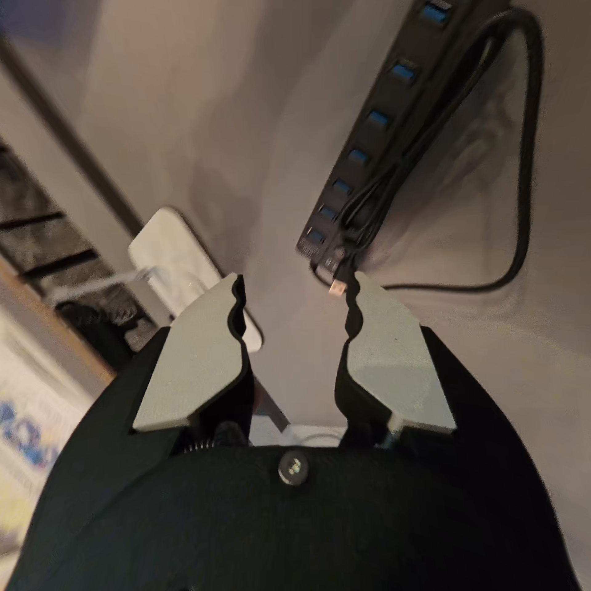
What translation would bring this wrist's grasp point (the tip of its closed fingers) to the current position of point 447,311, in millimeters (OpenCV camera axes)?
(128, 25, 67)

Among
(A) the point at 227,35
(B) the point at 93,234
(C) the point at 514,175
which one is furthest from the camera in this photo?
(B) the point at 93,234

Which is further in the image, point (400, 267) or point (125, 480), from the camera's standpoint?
point (400, 267)

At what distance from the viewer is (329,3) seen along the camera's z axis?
0.147m

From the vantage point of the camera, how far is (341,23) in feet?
0.489

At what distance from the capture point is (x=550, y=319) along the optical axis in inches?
6.99

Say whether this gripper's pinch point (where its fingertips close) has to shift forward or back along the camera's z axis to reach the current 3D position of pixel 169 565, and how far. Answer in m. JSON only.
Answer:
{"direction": "back", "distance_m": 0.105}

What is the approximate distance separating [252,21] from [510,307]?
273mm

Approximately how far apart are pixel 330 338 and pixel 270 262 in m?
0.111

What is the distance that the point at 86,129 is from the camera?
11.78 inches

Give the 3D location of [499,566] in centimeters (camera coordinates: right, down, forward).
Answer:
(3.1, 4.1, 3.8)

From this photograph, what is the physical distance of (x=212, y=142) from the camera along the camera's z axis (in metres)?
0.230

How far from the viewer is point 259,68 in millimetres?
181

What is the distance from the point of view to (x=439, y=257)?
19.1 centimetres

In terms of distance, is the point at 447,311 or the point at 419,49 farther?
the point at 447,311

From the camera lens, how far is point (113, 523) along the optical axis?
42mm

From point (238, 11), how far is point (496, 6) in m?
0.156

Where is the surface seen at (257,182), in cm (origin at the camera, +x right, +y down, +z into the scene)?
(-3.5, -10.5, 23.0)

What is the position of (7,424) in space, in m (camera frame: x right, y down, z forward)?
(-0.262, 0.117, 0.226)

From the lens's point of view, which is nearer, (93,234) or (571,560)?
(571,560)

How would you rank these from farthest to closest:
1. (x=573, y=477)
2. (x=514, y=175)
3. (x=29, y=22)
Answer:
(x=29, y=22)
(x=573, y=477)
(x=514, y=175)

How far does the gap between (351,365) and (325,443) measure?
34.2 centimetres

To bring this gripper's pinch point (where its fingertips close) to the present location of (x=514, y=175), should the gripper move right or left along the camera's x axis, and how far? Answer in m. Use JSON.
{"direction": "right", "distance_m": 0.131}

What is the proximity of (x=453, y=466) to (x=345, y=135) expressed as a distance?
19.7 cm

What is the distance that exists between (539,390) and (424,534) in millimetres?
248

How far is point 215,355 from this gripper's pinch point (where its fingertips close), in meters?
0.075

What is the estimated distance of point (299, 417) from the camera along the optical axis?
0.415m
